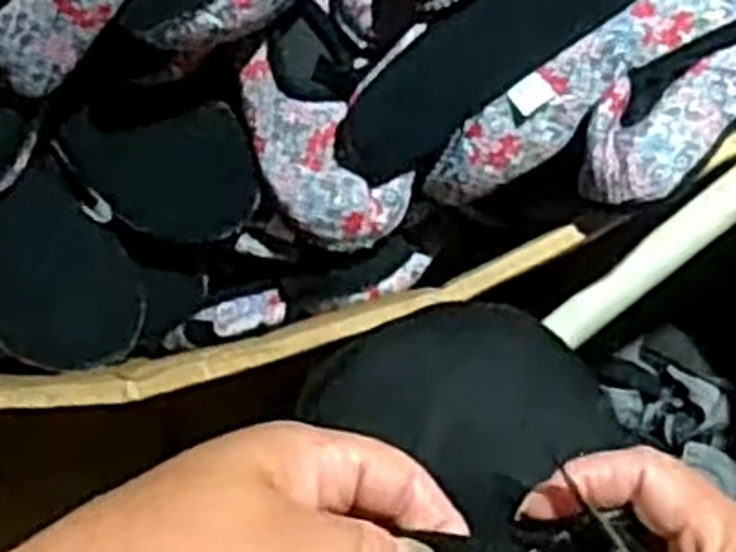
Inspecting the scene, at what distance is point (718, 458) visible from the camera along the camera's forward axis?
0.76m

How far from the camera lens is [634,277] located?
0.63 meters

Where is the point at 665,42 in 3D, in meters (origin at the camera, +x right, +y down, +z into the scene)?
(0.167, -0.131, 0.606)

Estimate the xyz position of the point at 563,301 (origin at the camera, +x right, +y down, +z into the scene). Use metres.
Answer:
(0.113, 0.013, 0.638)

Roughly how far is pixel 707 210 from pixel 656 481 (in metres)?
0.28

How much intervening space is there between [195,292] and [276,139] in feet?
0.37

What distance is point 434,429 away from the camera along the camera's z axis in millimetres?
427

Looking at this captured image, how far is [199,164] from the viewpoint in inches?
27.55

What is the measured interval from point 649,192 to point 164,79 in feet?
1.00

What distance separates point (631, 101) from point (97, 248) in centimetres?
34.1

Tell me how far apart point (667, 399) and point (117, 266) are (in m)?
0.38

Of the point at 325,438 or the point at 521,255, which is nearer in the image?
the point at 325,438

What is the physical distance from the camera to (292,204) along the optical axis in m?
0.66

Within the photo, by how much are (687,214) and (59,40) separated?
0.38m

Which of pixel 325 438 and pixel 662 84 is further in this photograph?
pixel 662 84

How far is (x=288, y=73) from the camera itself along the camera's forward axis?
667 millimetres

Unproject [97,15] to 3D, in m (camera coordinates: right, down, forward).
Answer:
(-0.155, -0.151, 0.635)

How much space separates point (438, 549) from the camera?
0.37 meters

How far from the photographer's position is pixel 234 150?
69.5cm

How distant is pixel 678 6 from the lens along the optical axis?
1.992ft
